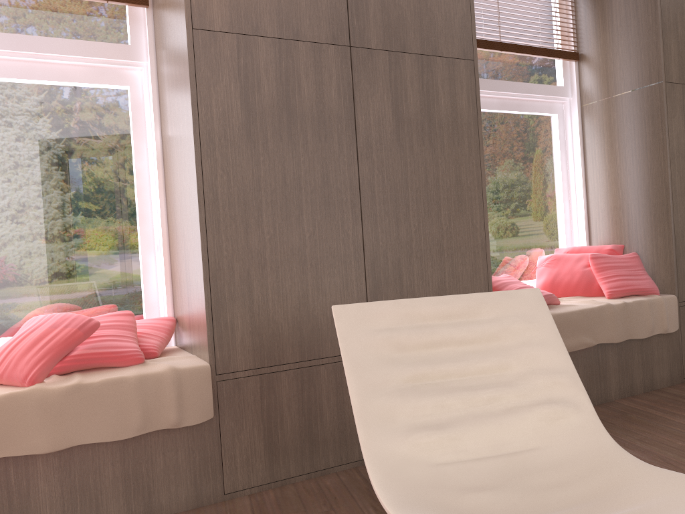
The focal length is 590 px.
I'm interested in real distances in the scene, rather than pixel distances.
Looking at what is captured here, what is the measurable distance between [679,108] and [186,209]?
3.00 meters

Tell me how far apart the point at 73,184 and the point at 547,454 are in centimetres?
227

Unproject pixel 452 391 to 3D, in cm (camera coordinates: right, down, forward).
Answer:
(31, 38, 170)

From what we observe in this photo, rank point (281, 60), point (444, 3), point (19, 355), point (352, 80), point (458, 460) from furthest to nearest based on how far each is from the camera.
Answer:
point (444, 3)
point (352, 80)
point (281, 60)
point (19, 355)
point (458, 460)

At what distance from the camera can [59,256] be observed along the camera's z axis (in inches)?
105

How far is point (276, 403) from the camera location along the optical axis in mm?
2366

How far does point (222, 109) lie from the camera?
2.29 metres

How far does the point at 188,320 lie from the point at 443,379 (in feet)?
4.06

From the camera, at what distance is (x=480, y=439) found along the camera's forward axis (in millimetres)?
1619

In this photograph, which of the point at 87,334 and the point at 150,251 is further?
the point at 150,251

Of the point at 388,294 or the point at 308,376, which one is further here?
the point at 388,294

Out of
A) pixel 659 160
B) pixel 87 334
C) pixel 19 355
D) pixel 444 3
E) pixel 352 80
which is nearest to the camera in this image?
pixel 19 355

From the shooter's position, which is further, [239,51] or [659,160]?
[659,160]

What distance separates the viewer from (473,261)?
284 cm

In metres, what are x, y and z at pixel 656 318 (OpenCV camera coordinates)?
(1.82, 0.35, 3.43)

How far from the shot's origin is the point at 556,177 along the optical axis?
4.11 metres

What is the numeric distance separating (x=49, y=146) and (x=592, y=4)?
11.3ft

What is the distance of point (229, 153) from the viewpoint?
2301 mm

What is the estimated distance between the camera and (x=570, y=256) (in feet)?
12.5

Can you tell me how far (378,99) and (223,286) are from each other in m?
1.07

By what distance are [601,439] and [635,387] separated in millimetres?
1992

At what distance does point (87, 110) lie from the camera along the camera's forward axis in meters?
2.74

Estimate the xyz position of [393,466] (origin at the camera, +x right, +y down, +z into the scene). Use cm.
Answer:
(13, 53, 150)
